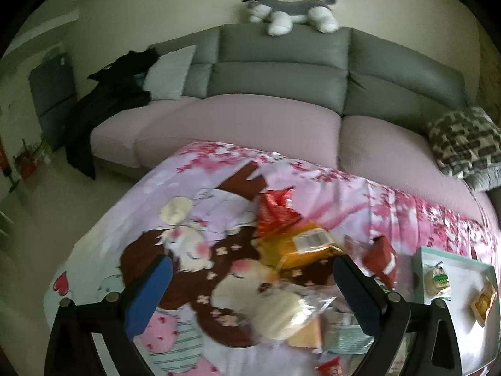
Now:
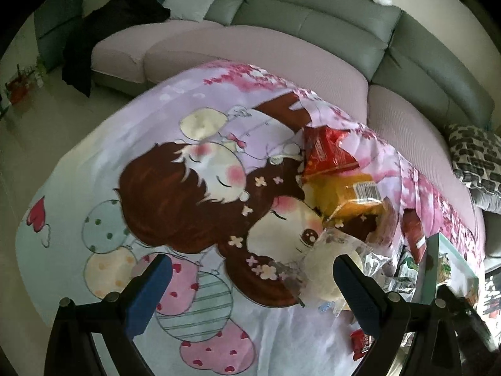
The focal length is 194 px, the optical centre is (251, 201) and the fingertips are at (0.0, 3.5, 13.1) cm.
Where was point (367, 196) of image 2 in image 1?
[309, 245]
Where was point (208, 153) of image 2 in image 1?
[180, 235]
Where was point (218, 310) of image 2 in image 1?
[192, 349]
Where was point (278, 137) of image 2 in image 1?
[234, 210]
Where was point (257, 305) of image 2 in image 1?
[223, 346]
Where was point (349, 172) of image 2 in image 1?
[294, 226]
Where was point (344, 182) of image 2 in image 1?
[284, 239]
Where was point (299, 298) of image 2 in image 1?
[258, 339]
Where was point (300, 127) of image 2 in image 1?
[255, 195]
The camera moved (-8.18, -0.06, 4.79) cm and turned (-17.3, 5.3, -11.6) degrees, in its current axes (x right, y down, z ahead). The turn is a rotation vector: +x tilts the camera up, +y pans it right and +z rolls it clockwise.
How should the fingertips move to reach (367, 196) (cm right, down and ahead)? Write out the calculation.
Same point in image 1: (309, 245)
Lens distortion: too large to triangulate
Depth by eye ≈ 18.5 cm
Right of the camera ≈ 12.6 cm
Down from the camera ≈ -0.5 cm
Offset = (right, down, depth) - fingertips = (12.6, -0.5, 18.5) - (0.0, 3.5, 13.1) = (12.6, -4.0, 5.4) cm
Would the fingertips close on that exact spot? no
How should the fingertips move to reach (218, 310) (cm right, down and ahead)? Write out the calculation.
Same point in image 1: (192, 349)
Lens distortion: too large to triangulate
Depth by eye ≈ 15.0 cm
Right of the camera ≈ -2.9 cm
Down from the camera ≈ 9.6 cm
Offset = (right, down, depth) - fingertips = (-2.9, 9.6, 15.0) - (0.0, 3.5, 13.1) = (-2.9, 6.1, 1.9) cm
Would the fingertips close on that exact spot? no
